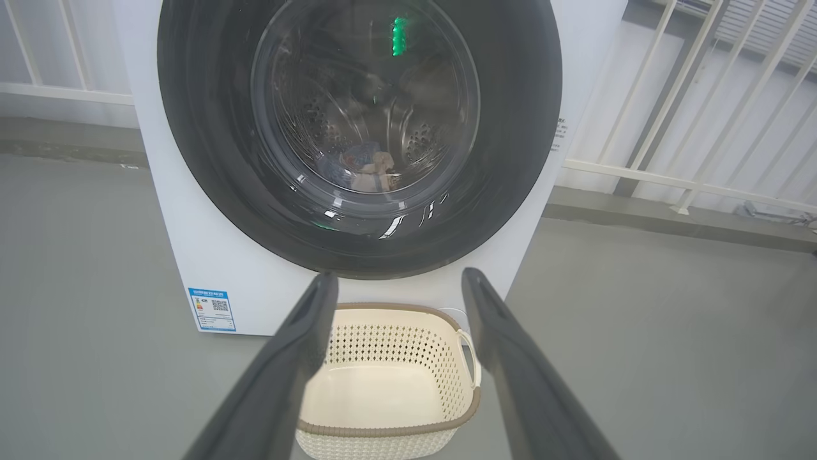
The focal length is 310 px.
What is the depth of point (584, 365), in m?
0.667
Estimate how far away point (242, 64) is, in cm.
35.6
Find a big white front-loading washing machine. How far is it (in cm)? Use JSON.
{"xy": [418, 152], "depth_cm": 46.7}
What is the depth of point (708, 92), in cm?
128.8
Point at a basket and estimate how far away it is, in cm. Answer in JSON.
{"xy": [392, 390], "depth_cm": 56.2}
